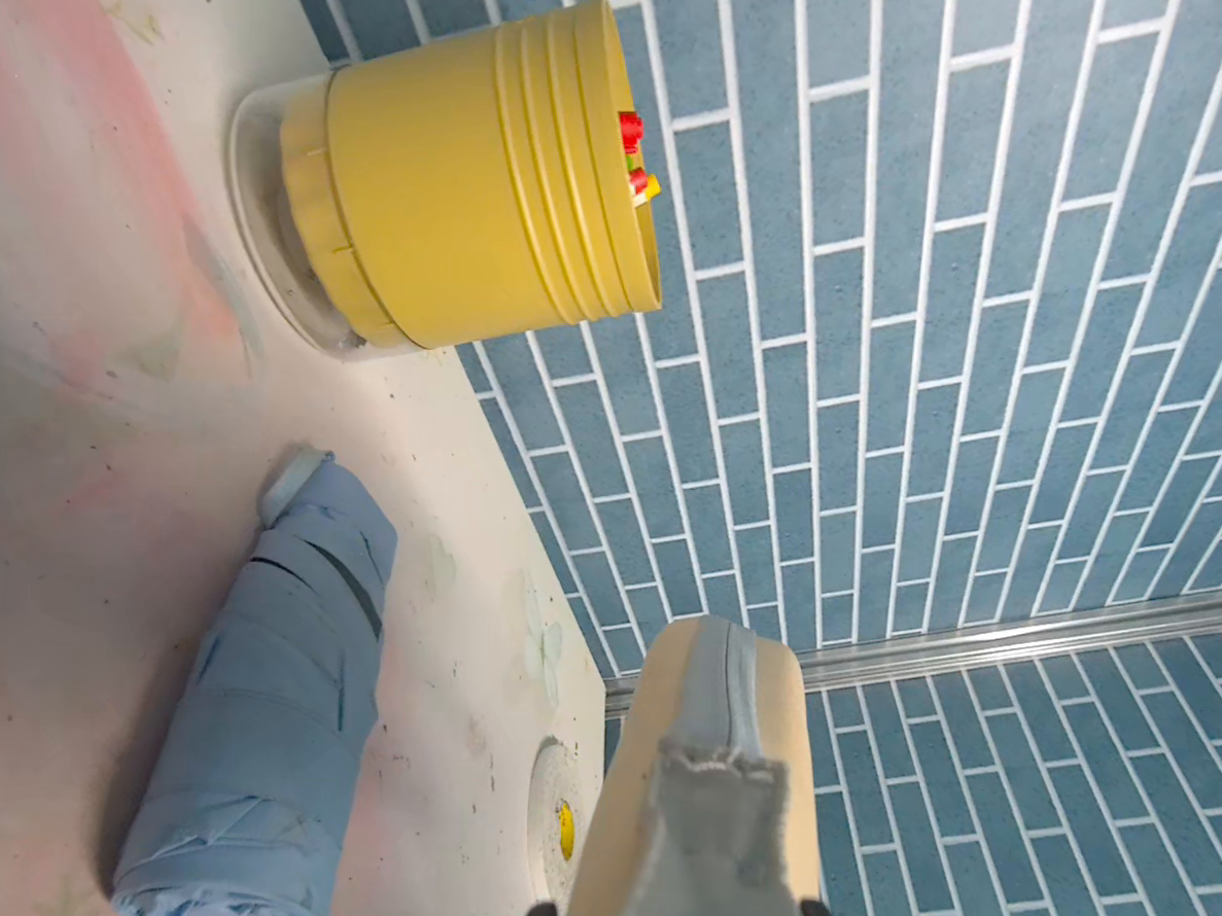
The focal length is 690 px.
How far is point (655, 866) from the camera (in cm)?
8.4
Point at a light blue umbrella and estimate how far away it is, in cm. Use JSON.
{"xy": [265, 713], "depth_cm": 19.9}
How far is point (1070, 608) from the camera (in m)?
0.811
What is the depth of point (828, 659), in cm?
81.8
